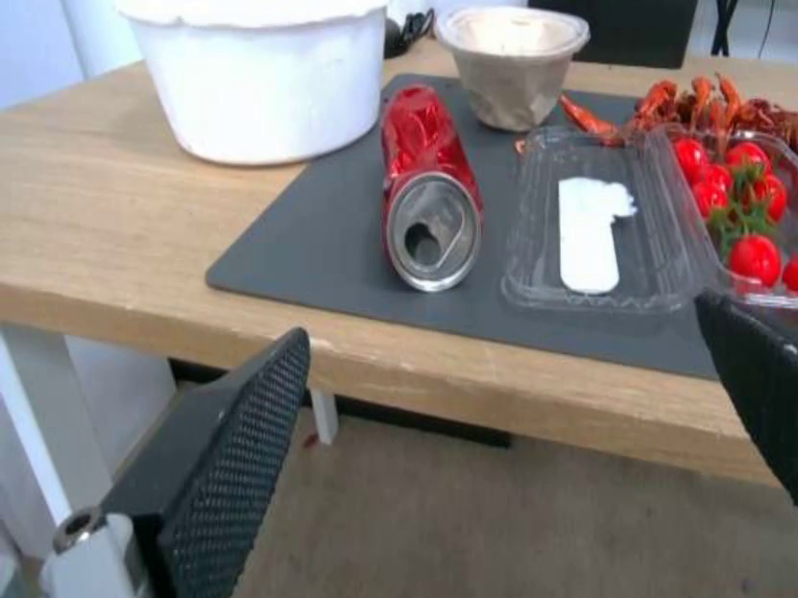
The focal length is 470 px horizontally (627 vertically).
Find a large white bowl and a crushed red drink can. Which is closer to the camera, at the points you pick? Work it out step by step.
Large white bowl: pixel (267, 73), depth ~ 35.2 cm
Crushed red drink can: pixel (433, 205), depth ~ 26.0 cm
Comparison: 26.0 < 35.2
Closer to the camera: crushed red drink can
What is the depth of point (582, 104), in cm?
52.6
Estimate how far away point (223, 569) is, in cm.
8.3
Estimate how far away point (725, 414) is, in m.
0.21
